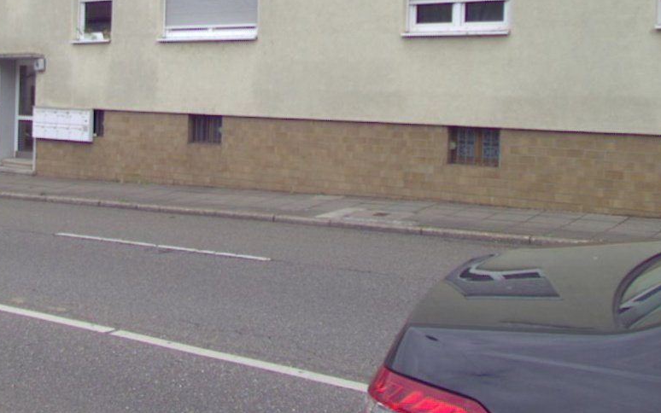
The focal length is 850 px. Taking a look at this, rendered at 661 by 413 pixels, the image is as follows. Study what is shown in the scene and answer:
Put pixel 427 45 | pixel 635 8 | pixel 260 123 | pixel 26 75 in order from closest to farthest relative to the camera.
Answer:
1. pixel 635 8
2. pixel 427 45
3. pixel 260 123
4. pixel 26 75

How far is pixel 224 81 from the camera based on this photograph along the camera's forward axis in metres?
15.0

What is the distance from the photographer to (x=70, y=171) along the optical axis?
17.1m

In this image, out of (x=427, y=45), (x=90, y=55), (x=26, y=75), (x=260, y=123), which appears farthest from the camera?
(x=26, y=75)

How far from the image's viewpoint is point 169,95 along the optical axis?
15648 mm

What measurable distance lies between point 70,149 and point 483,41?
8.74 m

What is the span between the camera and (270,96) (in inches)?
576

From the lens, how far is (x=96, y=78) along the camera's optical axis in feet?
54.3

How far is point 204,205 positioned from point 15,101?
727 cm

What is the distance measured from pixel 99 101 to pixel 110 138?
77 centimetres

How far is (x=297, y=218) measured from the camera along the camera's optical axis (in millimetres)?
12130

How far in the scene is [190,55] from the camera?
605 inches

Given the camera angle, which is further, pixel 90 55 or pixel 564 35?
pixel 90 55

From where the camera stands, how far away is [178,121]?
51.3 ft

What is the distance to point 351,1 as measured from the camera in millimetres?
13719

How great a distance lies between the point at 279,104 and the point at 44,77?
19.3 feet

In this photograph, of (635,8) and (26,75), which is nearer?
(635,8)

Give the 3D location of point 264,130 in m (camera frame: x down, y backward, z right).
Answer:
(-1.25, -14.76, -1.13)

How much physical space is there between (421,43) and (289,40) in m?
2.31

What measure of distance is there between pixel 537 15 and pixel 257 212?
4.77 m

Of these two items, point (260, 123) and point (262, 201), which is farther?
point (260, 123)

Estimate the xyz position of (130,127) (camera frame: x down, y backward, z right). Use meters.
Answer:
(-1.44, -16.21, -3.86)

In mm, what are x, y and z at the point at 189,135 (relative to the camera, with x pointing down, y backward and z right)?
(-1257, -15624, -2583)
